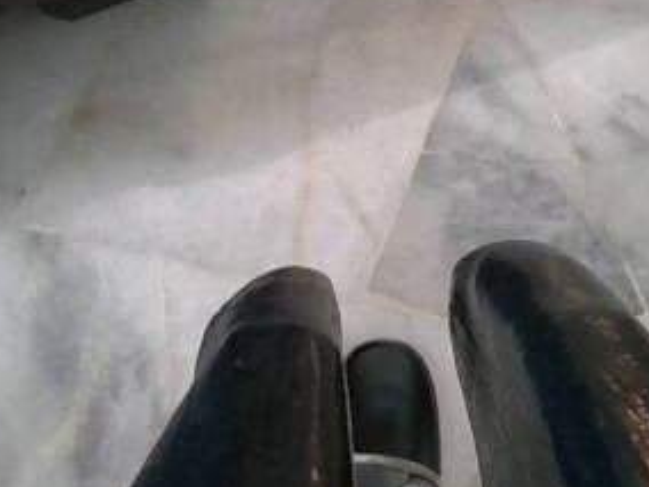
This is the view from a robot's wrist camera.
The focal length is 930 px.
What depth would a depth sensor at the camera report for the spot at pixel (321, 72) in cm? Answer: 66.1
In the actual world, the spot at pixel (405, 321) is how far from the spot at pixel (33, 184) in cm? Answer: 28.8
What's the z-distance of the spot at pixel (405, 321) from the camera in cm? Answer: 66.3
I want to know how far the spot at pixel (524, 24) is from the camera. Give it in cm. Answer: 67.6
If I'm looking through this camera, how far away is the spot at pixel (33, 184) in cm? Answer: 65.3
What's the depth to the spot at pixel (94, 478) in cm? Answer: 64.7
